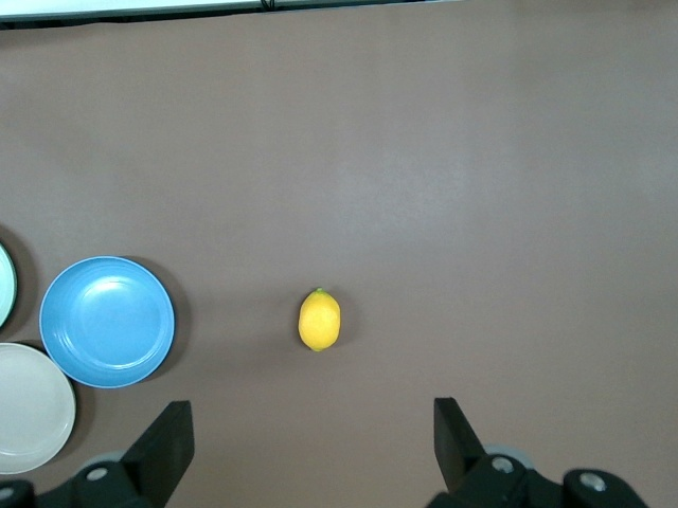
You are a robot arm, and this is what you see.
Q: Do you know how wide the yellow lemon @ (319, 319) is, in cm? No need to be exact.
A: ~6 cm
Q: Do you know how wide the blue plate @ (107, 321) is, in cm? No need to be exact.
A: ~20 cm
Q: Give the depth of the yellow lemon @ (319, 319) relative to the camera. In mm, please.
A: ~574 mm
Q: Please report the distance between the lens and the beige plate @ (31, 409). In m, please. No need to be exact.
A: ~0.62 m
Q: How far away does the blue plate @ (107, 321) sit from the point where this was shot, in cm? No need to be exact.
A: ~62 cm
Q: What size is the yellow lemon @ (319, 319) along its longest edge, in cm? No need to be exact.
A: ~9 cm
